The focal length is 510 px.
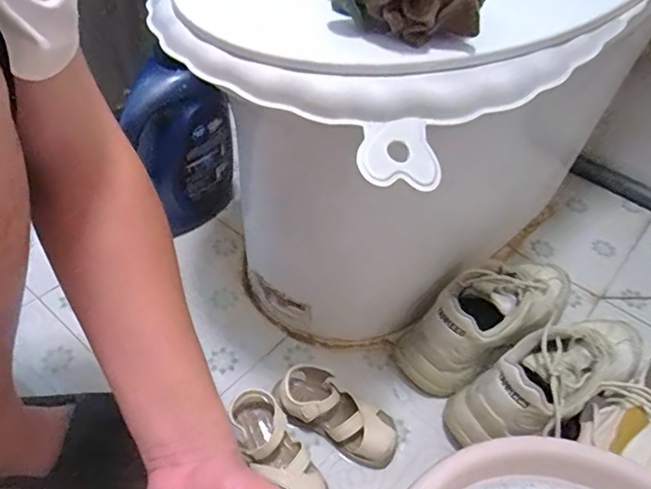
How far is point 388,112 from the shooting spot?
369mm

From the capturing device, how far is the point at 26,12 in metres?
0.237

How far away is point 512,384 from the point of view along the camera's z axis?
55.6cm

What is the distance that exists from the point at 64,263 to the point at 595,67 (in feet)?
2.752

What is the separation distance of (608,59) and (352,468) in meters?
0.698

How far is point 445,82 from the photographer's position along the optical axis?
37.8 centimetres

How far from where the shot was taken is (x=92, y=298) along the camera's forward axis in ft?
1.086

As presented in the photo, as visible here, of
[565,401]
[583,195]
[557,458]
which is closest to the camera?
[557,458]

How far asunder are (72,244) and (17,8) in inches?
5.80

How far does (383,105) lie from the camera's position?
0.369 m

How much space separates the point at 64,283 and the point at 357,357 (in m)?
0.438

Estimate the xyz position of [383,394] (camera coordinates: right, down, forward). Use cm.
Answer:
(7.5, 19.5, 65.5)

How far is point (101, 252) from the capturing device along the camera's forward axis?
32.8 cm

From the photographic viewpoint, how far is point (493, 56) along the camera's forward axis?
387mm

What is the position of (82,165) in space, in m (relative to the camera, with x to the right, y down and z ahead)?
(-0.159, -0.052, 0.325)

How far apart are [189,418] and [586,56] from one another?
40.7 centimetres

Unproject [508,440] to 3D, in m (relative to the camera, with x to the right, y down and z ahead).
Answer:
(0.173, 0.187, 0.488)

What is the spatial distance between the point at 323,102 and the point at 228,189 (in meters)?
0.512

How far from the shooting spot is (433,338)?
63.7 cm

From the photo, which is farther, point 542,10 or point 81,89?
point 542,10

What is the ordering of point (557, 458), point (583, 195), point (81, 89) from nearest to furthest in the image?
point (81, 89) → point (557, 458) → point (583, 195)

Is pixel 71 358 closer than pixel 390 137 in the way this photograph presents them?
No

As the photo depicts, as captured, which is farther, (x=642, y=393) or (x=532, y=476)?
(x=642, y=393)
